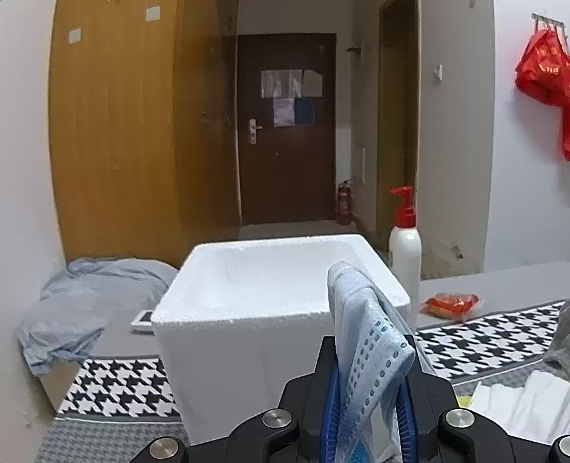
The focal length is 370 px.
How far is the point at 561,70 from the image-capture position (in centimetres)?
109.8

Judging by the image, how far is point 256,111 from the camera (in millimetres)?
3781

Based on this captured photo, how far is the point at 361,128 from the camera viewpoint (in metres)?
3.364

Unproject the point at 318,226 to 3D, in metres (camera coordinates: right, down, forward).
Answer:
(0.346, -0.046, 3.808)

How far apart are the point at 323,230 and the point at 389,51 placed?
1.826m

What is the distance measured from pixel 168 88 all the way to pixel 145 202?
445mm

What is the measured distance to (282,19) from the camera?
352.7 centimetres

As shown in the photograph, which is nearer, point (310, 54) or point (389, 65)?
point (389, 65)

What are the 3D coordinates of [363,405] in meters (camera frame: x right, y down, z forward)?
(0.018, 0.044, 0.085)

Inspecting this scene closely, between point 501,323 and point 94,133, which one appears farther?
point 94,133

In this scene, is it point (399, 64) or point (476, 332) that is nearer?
point (476, 332)

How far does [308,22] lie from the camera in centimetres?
354.5

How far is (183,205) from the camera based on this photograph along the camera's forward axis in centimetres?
154.8

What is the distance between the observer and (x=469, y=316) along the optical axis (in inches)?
19.66

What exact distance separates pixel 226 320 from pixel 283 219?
3.860m

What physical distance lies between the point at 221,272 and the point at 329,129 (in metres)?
3.695

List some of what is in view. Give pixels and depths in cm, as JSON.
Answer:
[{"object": "open white foam box", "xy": [273, 308], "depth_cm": 24.1}, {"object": "light blue face mask", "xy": [370, 344], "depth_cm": 8.7}]

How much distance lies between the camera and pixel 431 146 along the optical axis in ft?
6.327
